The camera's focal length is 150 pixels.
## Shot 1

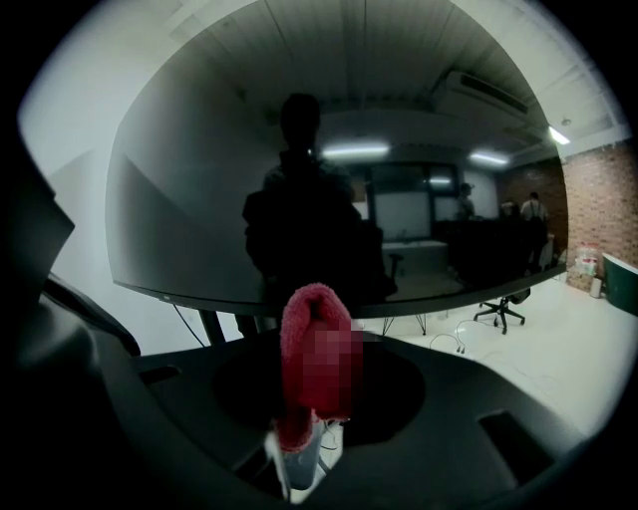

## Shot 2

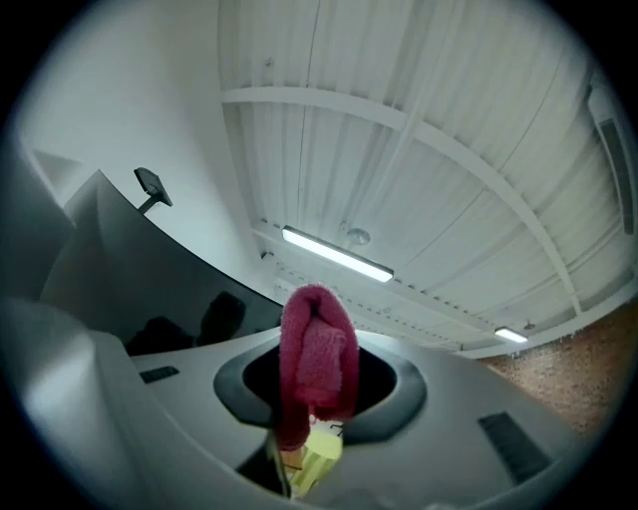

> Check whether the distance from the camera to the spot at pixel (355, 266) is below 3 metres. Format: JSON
{"result": true}
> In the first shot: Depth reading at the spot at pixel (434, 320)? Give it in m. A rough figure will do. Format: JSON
{"result_m": 1.3}
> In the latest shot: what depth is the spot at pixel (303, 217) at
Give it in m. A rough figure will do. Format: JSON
{"result_m": 1.8}
